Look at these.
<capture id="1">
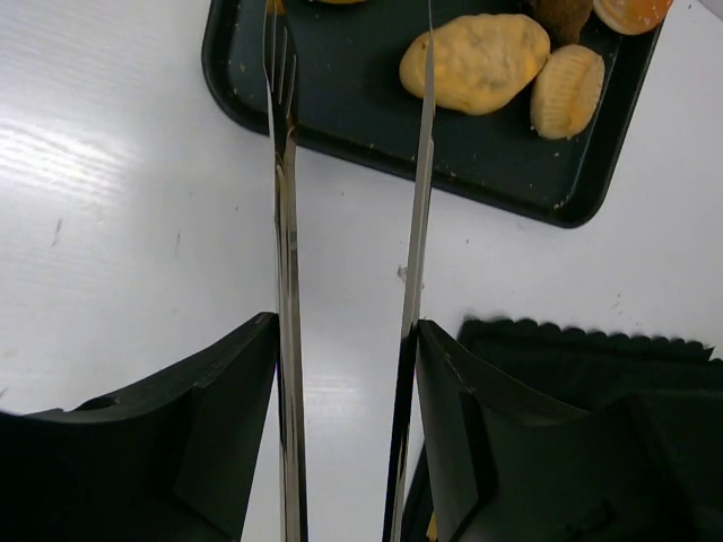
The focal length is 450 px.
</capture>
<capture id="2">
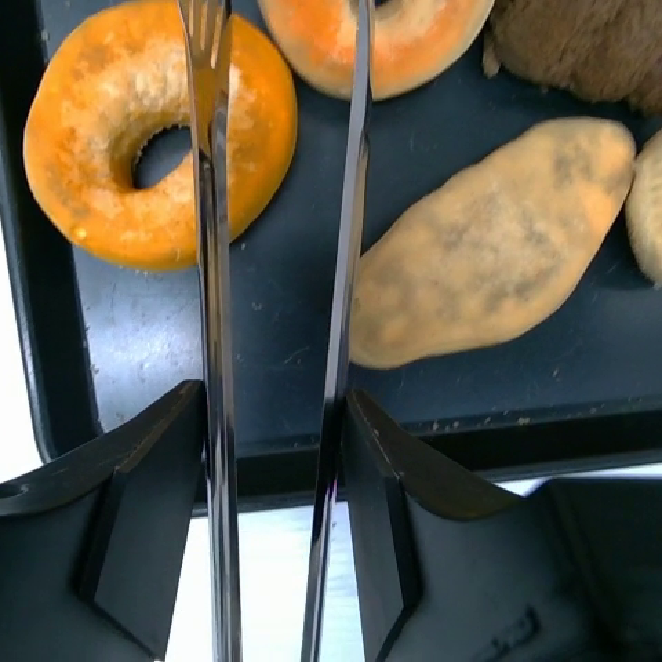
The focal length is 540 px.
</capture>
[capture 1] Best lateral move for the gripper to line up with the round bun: right.
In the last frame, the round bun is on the left.
